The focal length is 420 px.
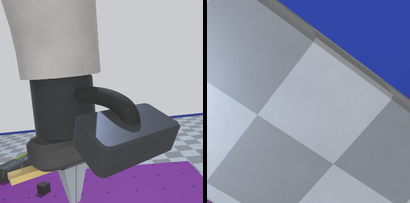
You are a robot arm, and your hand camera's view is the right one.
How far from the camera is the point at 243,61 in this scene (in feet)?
0.609

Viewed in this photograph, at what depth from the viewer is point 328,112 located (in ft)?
0.650

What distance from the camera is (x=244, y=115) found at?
19.5 centimetres

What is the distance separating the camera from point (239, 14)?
17.8cm

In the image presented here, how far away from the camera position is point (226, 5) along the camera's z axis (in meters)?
0.176

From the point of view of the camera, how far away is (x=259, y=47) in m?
0.184
